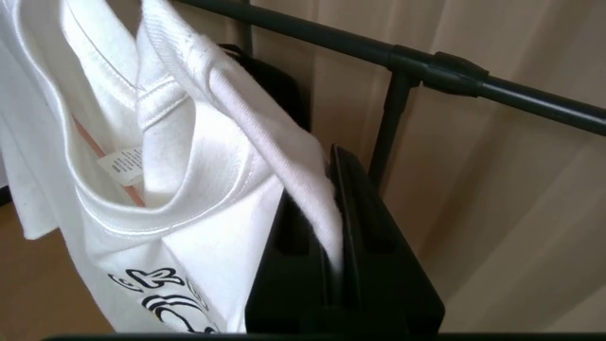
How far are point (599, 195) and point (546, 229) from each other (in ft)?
0.309

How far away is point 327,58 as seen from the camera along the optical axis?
55.2 centimetres

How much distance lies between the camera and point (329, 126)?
0.650 meters

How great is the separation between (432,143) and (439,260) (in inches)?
11.91

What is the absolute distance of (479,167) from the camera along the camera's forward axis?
1.578 ft

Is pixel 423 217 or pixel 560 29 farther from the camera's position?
pixel 423 217

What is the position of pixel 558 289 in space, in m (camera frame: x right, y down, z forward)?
(0.445, 0.205, 0.519)

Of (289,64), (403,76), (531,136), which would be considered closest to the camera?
(403,76)

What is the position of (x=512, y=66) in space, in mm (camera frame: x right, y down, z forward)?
(262, -128, 372)

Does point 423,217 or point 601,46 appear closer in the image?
point 601,46

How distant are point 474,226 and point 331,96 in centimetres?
35.9

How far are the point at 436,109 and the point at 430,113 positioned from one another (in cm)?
1.3

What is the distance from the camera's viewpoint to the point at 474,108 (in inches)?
17.00

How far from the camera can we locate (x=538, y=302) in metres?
0.563

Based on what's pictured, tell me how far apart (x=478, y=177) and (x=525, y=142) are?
0.093m

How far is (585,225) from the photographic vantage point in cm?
43.2

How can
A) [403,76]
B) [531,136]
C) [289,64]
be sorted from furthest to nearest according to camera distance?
[289,64], [531,136], [403,76]

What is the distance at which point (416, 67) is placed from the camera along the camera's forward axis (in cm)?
28.2

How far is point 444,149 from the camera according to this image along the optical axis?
50.3cm

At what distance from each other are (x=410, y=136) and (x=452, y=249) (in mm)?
269

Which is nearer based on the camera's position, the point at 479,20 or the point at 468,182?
the point at 479,20

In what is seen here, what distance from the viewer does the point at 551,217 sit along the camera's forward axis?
1.494ft

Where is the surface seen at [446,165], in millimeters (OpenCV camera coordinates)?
(249, -9, 518)
